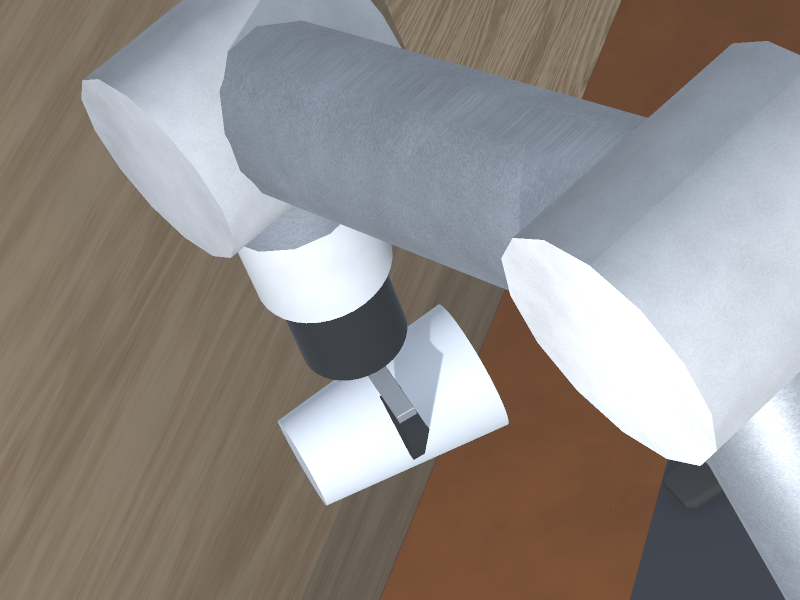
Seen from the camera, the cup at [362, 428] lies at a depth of 1421 millimeters.
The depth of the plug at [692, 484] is 1557 millimeters.
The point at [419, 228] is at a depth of 1071 millimeters.
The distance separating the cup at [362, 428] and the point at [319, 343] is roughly 82 millimeters.
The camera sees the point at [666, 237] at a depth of 913 millimeters.
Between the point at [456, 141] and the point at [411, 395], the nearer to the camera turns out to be the point at [456, 141].
